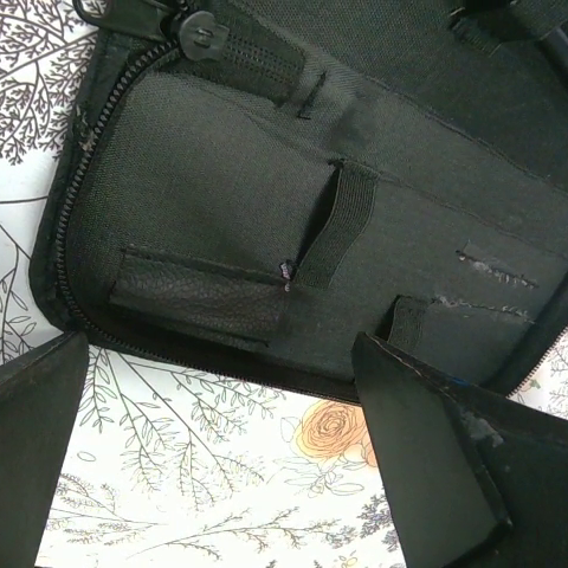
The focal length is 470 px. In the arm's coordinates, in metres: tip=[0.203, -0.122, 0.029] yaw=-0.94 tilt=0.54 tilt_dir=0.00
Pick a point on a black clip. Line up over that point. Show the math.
Black clip: at (140, 18)
Where the gripper would land: (205, 322)
Offset right in the image ≈ -0.017 m
Offset up in the image ≈ 0.092 m
Image right, in the arm's axes = (cos(yaw), sin(yaw)) = (cos(-0.94), sin(-0.94)) = (0.590, -0.808)
Image up, in the arm's axes = (-sin(yaw), cos(yaw)) = (0.808, 0.590)
Move = offset right × image right + offset up × image up = -0.017 × (0.590, -0.808) + 0.092 × (0.808, 0.590) = (0.064, 0.068) m
New position = tip + move = (0.203, -0.122) + (0.064, 0.068) = (0.267, -0.054) m
Length of the move = √(0.064² + 0.068²) = 0.093 m
Lined up before the move (within 0.02 m)? 0.093 ≥ 0.02, so no
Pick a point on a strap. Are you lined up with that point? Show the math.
Strap: at (347, 221)
Where the gripper would land: (205, 322)
Offset right in the image ≈ 0.051 m
Offset up in the image ≈ 0.032 m
Image right, in the arm's axes = (cos(yaw), sin(yaw)) = (cos(-0.94), sin(-0.94)) = (0.590, -0.808)
Image up, in the arm's axes = (-sin(yaw), cos(yaw)) = (0.808, 0.590)
Move = offset right × image right + offset up × image up = 0.051 × (0.590, -0.808) + 0.032 × (0.808, 0.590) = (0.056, -0.022) m
New position = tip + move = (0.203, -0.122) + (0.056, -0.022) = (0.259, -0.144) m
Length of the move = √(0.056² + (-0.022)²) = 0.060 m
Lined up (within 0.02 m)? 0.060 ≥ 0.02, so no
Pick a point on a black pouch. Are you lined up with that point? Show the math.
Black pouch: at (247, 215)
Where the gripper would land: (205, 322)
Offset right in the image ≈ 0.014 m
Offset up in the image ≈ 0.037 m
Image right, in the arm's axes = (cos(yaw), sin(yaw)) = (cos(-0.94), sin(-0.94)) = (0.590, -0.808)
Image up, in the arm's axes = (-sin(yaw), cos(yaw)) = (0.808, 0.590)
Move = offset right × image right + offset up × image up = 0.014 × (0.590, -0.808) + 0.037 × (0.808, 0.590) = (0.038, 0.011) m
New position = tip + move = (0.203, -0.122) + (0.038, 0.011) = (0.241, -0.111) m
Length of the move = √(0.038² + 0.011²) = 0.040 m
Lined up (within 0.02 m)? 0.040 ≥ 0.02, so no
